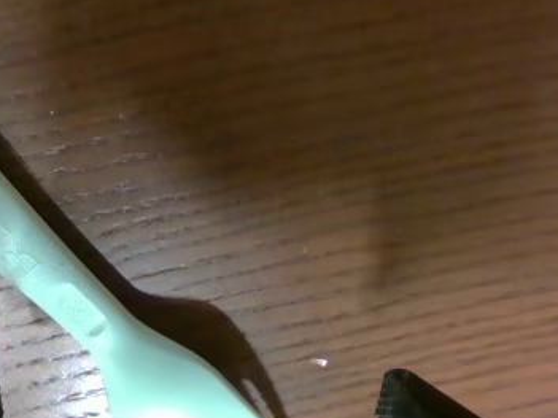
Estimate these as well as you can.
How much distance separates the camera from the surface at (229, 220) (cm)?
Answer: Around 10.5 cm
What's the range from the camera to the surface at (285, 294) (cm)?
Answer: Around 11.3 cm
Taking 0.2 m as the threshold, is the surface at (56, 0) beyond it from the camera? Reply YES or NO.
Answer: NO
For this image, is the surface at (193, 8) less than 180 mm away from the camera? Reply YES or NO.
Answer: YES
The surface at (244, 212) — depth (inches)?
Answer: Around 4.1 in
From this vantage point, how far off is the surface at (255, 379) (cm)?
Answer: Around 11.8 cm
